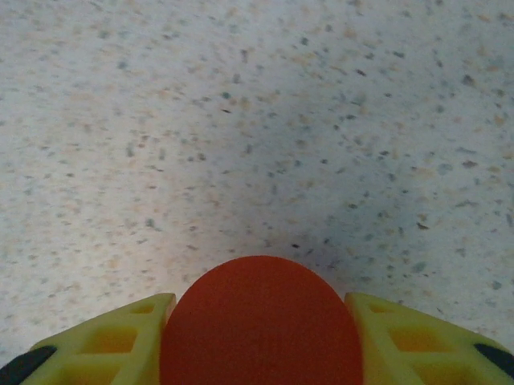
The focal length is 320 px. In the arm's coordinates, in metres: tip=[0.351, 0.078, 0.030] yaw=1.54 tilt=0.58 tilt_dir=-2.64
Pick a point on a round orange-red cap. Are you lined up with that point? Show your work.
Round orange-red cap: at (261, 329)
Spot straight below the gripper: (262, 312)
Gap right in the picture ~ 0.006 m
Gap up in the picture ~ 0.003 m
Picture right, in the arm's axes = (cos(yaw), sin(yaw)) = (cos(1.54), sin(1.54)) = (0.031, 1.000)
Picture up, in the arm's axes = (-sin(yaw), cos(yaw)) = (-1.000, 0.031)
Move = gap right * picture right + gap up * picture up = 0.006 * (0.031, 1.000) + 0.003 * (-1.000, 0.031) = (-0.003, 0.006) m
Goal = tip + move = (0.351, 0.078) + (-0.003, 0.006) = (0.348, 0.084) m
Distance to move = sqrt((-0.003)**2 + 0.006**2) = 0.007 m
Lined up (within 0.02 m)? 0.007 < 0.02, so yes
